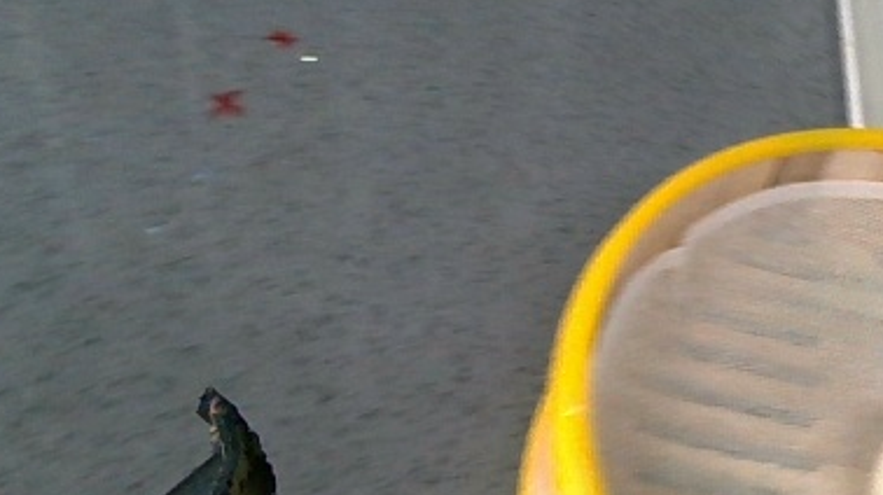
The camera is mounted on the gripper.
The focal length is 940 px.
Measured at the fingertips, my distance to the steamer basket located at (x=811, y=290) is 196 mm.
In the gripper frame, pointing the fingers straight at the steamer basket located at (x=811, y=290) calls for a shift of 66 mm right and 85 mm down.
